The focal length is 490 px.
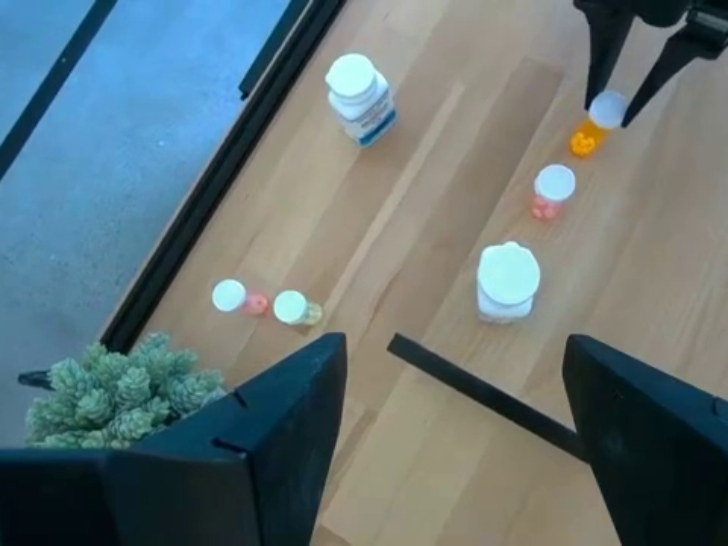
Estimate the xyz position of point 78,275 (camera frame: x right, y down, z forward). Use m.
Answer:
(-0.825, 0.007, 1.501)

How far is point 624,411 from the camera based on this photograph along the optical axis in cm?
7.6

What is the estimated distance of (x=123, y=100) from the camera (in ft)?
5.219

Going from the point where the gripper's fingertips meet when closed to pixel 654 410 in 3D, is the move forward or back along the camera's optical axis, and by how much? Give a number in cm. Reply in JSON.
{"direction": "back", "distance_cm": 4.0}

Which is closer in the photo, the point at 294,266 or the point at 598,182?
the point at 598,182

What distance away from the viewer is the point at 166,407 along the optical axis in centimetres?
36.1

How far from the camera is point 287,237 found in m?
0.488

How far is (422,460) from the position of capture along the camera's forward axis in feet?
1.384

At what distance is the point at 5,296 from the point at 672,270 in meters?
1.761

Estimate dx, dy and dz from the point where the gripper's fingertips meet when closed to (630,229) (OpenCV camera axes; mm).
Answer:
(195, -55, 271)

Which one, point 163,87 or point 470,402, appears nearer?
point 470,402

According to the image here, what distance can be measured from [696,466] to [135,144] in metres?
1.706

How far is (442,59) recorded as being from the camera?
1.608ft

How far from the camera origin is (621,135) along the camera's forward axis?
0.395 m

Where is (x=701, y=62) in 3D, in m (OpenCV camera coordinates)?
(0.289, -0.180, 0.392)

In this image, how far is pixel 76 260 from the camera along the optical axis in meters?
1.514

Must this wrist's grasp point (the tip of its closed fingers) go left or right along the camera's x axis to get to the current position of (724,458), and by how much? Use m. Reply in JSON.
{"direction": "right", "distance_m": 0.022}

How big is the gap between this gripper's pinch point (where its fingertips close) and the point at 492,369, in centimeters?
29.0

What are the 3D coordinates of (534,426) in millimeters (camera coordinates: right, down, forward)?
(87, 79, 242)

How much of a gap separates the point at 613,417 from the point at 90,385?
369 mm

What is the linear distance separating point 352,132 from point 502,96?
0.151 metres

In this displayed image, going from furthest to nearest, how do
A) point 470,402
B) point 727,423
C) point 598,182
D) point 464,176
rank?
point 464,176 → point 470,402 → point 598,182 → point 727,423

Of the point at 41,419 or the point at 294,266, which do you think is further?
the point at 294,266

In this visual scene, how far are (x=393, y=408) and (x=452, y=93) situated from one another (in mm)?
309

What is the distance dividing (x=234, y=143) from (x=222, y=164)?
24mm

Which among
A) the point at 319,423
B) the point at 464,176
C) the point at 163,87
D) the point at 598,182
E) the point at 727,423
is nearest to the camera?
the point at 727,423

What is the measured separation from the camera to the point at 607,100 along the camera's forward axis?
33.8 centimetres
